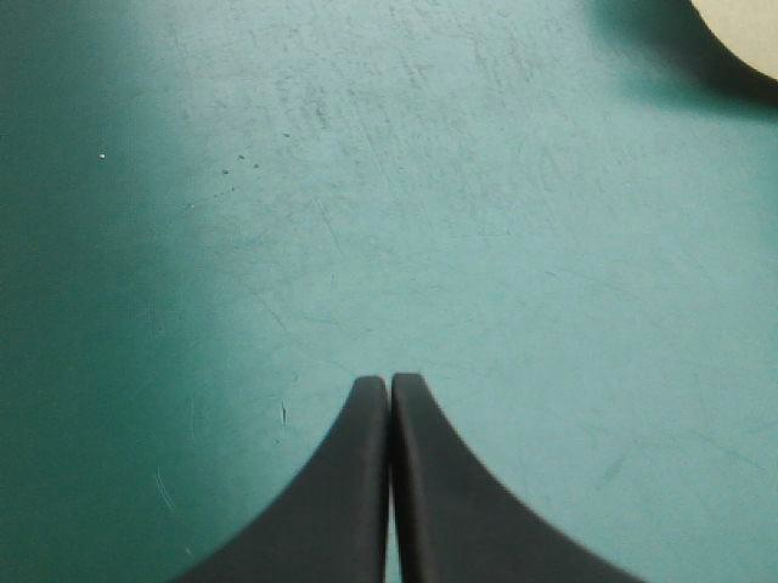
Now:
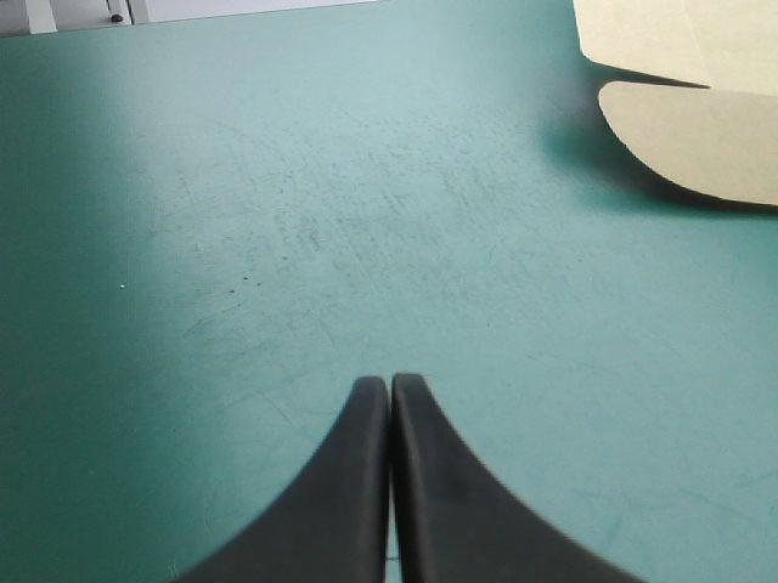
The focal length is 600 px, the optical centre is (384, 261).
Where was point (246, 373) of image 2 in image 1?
[239, 270]
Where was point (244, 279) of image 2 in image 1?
[240, 158]
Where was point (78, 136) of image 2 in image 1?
out of view
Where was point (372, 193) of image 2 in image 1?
[391, 61]
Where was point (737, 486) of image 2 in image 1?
[749, 430]
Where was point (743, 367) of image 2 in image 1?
out of view
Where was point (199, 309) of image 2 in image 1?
[189, 190]
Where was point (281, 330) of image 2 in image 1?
[279, 223]
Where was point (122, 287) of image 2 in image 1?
[101, 157]
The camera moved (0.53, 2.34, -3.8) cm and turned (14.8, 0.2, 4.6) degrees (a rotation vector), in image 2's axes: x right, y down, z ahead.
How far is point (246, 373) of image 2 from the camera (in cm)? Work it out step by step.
Same point in image 1: (239, 270)
Lens distortion: small
Corrected for the turn = (239, 270) rotated by (-14.8, -0.2, -4.6) degrees = (238, 442)
Shift in y = 442 - 373 = 69 px
Pixels from centre = 442 - 261 = 181 px
Depth = (focal length * move down - pixels from centre * move ahead) / shift = (600 * 2.34 - 181 * (-3.8)) / 69 = (1404 - (-687.8)) / 69 = 2091.8 / 69 = 30.3 cm
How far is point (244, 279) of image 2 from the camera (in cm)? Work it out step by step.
Same point in image 1: (240, 158)
Lens distortion: small
Corrected for the turn = (240, 158) rotated by (-14.8, -0.2, -4.6) degrees = (237, 326)
Shift in y = 326 - 279 = 47 px
Pixels from centre = 326 - 261 = 65 px
Depth = (focal length * move down - pixels from centre * move ahead) / shift = (600 * 2.34 - 65 * (-3.8)) / 47 = (1404 - (-247)) / 47 = 1651 / 47 = 35.1 cm
